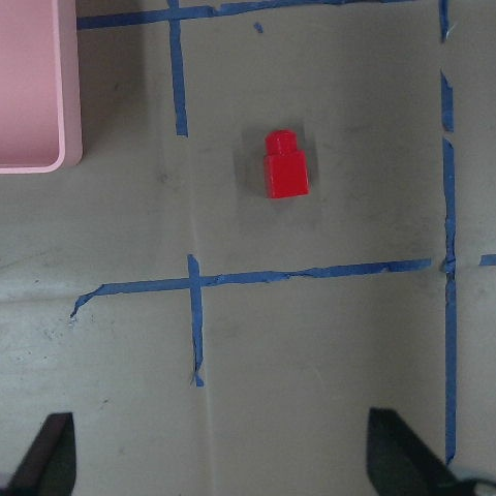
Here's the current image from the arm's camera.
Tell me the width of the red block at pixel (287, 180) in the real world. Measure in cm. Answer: 3.3 centimeters
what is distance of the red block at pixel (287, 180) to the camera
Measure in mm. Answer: 404 millimeters
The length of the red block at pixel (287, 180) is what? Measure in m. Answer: 0.058 meters
